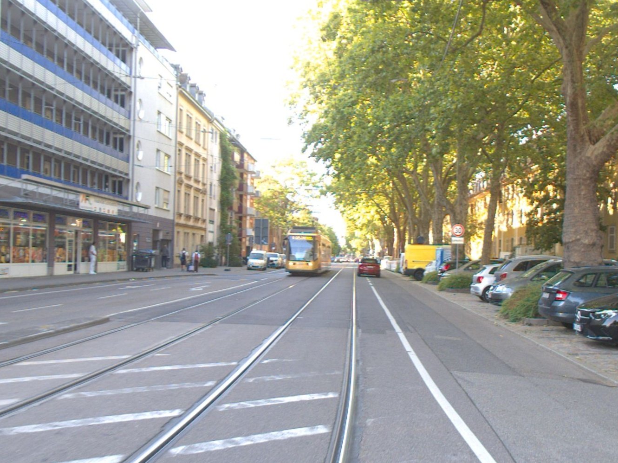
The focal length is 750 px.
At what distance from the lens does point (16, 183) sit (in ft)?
102

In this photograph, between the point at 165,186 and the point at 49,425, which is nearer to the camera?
the point at 49,425

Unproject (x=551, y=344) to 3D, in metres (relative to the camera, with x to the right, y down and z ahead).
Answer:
(4.90, 2.19, 15.13)

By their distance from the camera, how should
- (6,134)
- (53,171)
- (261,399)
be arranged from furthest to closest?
1. (53,171)
2. (6,134)
3. (261,399)

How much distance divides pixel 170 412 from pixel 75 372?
2.79 metres

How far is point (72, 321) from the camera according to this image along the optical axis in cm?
1664

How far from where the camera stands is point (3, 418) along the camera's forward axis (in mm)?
6844

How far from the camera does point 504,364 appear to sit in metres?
12.0

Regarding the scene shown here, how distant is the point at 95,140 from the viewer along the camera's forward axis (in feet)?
162

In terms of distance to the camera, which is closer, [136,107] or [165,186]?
[136,107]

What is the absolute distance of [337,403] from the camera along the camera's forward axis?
7.86 metres

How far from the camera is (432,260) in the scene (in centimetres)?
5168

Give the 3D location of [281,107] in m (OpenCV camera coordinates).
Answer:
(-2.51, -10.87, 69.05)

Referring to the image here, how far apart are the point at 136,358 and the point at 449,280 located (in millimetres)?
27543

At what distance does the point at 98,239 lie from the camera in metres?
44.1

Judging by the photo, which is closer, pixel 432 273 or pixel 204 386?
pixel 204 386

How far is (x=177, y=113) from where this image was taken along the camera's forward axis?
63.3 metres

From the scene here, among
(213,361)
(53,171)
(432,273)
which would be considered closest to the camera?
(213,361)

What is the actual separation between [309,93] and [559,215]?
1464 inches

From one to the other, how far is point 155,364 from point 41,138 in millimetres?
28641

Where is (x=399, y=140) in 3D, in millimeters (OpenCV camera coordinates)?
(4885, -4715, 40900)

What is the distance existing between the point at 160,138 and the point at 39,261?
76.0 ft

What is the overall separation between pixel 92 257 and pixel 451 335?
100 feet
